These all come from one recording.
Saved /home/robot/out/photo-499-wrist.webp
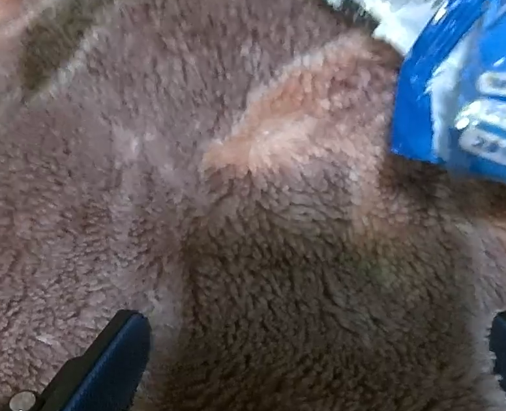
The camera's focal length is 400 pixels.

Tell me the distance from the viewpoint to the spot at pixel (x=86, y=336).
roughly 10.5 centimetres
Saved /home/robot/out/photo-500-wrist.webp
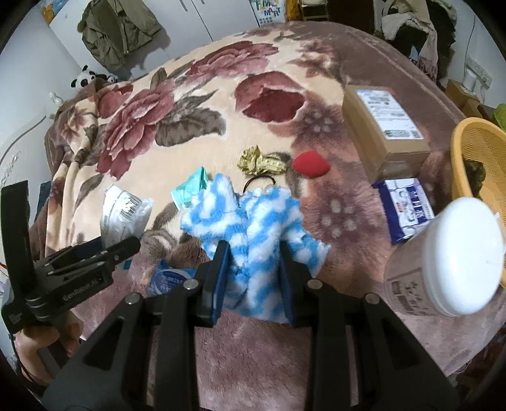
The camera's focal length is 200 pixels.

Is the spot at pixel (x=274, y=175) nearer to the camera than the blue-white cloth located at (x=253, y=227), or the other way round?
the blue-white cloth located at (x=253, y=227)
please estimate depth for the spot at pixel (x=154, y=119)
roughly 57.8 centimetres
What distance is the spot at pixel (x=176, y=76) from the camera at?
roughly 72.5 centimetres
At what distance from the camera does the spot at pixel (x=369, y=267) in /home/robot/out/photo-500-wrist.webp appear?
roughly 20.4 centimetres
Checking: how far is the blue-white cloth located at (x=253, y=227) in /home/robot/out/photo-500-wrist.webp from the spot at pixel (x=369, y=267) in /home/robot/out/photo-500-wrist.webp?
roughly 18.8 centimetres
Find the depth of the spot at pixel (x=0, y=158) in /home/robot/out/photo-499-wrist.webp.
roughly 12.4 centimetres
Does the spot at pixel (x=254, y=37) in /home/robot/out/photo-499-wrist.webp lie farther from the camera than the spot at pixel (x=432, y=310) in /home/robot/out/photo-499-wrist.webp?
yep
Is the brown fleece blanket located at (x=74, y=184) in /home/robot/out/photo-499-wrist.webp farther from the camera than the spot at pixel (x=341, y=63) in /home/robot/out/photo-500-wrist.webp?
nope
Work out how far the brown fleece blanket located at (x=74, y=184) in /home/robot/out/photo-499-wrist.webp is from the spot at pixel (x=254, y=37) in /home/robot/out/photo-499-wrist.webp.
roughly 7.0 centimetres
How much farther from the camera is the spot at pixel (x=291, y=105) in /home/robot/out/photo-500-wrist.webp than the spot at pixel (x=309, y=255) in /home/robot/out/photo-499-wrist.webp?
26.8 centimetres
